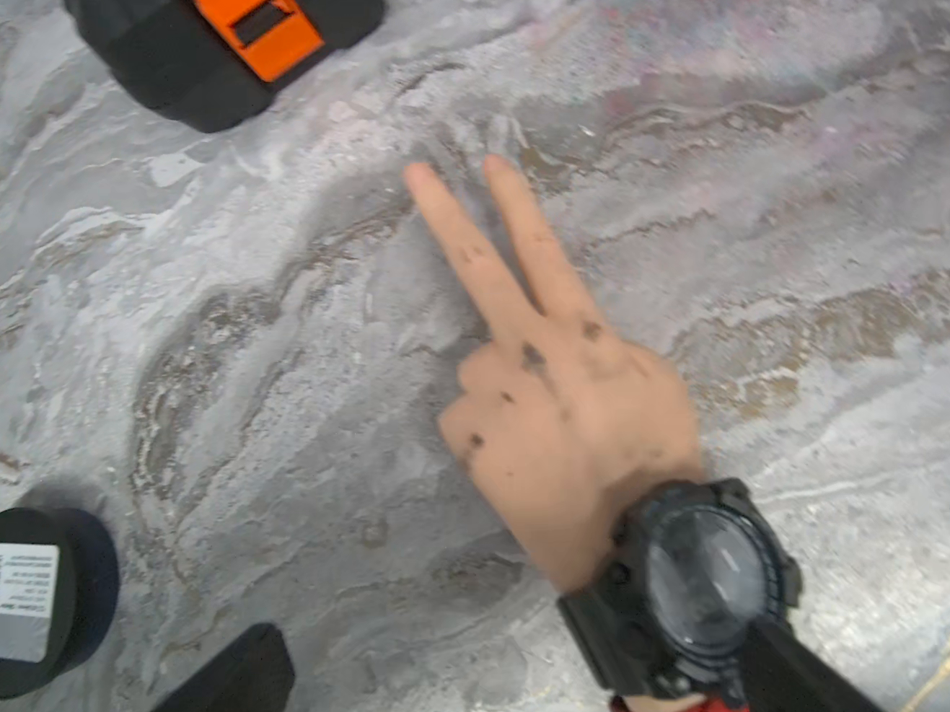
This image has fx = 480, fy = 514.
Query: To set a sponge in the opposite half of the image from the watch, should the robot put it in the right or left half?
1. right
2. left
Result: 2
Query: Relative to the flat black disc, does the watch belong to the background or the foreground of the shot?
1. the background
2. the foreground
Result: 2
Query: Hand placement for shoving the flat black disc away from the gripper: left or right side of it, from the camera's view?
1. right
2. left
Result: 1
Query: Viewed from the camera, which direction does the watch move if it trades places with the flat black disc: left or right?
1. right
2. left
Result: 2
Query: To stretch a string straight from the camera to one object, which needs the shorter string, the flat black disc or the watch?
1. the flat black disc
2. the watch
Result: 2
